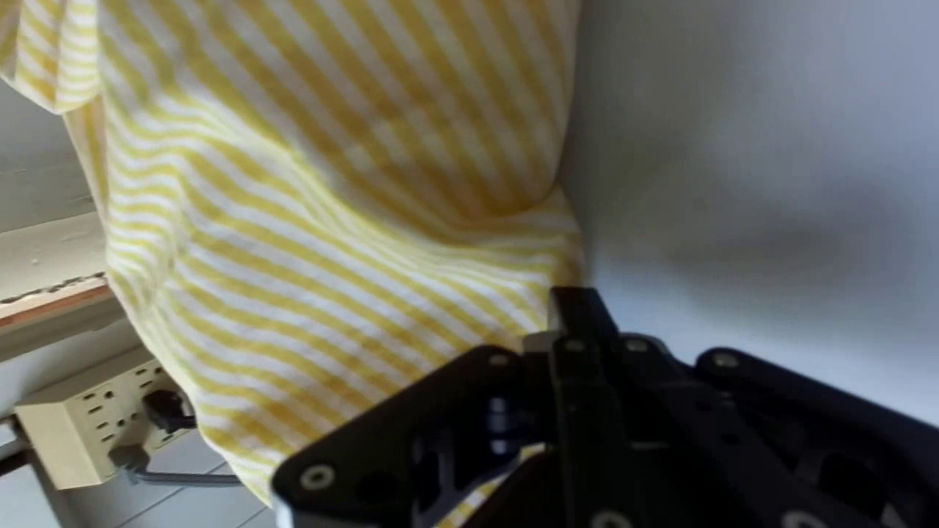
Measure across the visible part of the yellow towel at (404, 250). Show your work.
Real size ≈ 14.4 cm
Edges: (106, 250), (579, 250)
Apparent size = 579 − 106 = 473 px
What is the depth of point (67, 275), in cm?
56.8
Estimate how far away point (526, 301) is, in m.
0.16
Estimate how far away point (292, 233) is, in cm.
14.8
